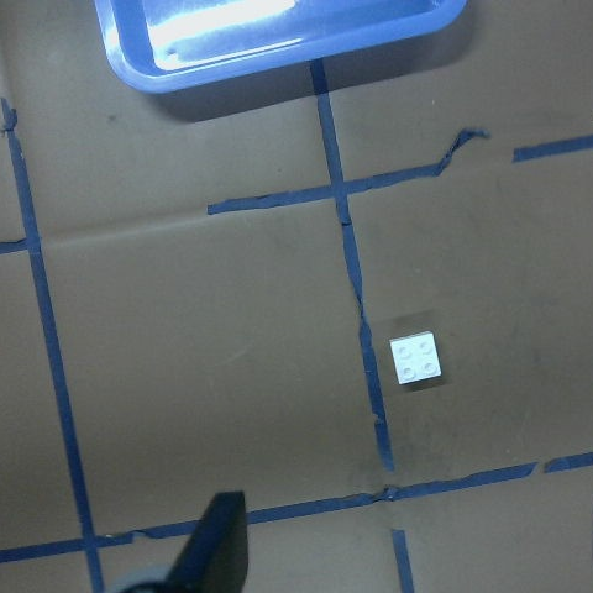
The distance from the camera to the blue tray located at <166, 46> is 17 inches.
Straight-line range from the fingertips to the white block located at <415, 357>: 10 inches.
The horizontal offset in the image from the tool tip to the blue tray located at <166, 46> is 7 inches left.
Pointing the TCP at the blue tray located at <166, 46> means moving it in the image up.
